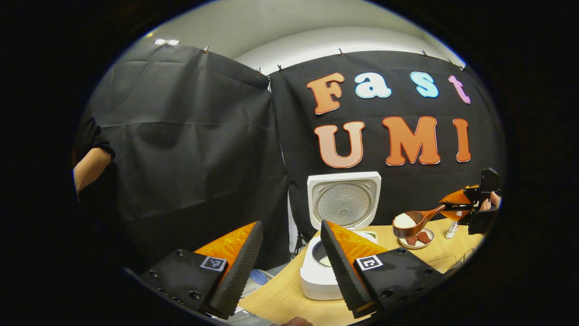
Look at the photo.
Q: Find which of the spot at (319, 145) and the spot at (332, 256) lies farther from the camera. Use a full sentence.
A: Between the spot at (319, 145) and the spot at (332, 256), the object deeper in the scene is the spot at (319, 145).
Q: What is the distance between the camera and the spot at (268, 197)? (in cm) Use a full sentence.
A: The spot at (268, 197) has a depth from the camera of 92.2 centimeters.
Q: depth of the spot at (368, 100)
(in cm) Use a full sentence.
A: From the lens, the spot at (368, 100) is about 72.4 centimeters away.
